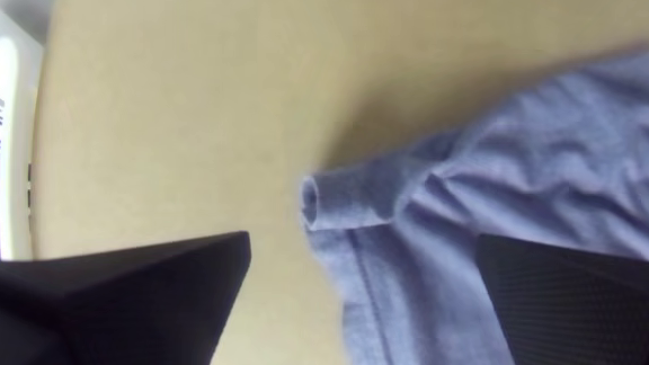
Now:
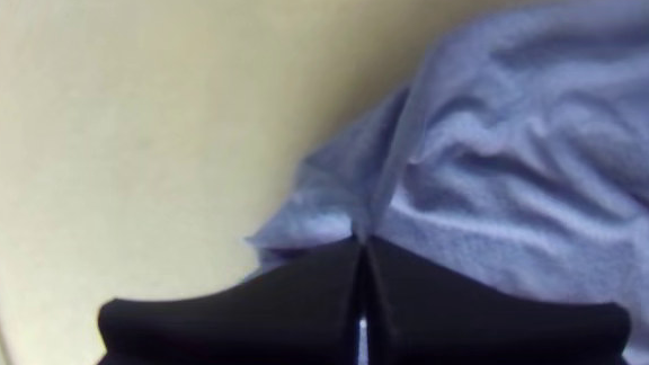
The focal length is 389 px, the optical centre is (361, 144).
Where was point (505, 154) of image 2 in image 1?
[602, 194]
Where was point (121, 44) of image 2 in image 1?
[238, 52]
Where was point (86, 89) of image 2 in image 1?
[195, 93]
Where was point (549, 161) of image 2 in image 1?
[636, 202]
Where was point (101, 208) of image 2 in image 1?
[206, 219]
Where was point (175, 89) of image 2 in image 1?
[301, 105]
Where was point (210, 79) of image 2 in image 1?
[340, 100]
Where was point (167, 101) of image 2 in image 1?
[292, 117]
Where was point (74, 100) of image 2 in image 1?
[180, 103]
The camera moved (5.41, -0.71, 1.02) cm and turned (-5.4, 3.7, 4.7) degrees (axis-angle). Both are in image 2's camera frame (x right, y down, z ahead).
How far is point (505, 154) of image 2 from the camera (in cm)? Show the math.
Match in image 1: (602, 194)
Lens distortion: too large to triangulate
Estimated depth ≈ 19.5 cm
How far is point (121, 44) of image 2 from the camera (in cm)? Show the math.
Match in image 1: (238, 52)
Lens distortion: too large to triangulate
Estimated depth ≈ 19.9 cm
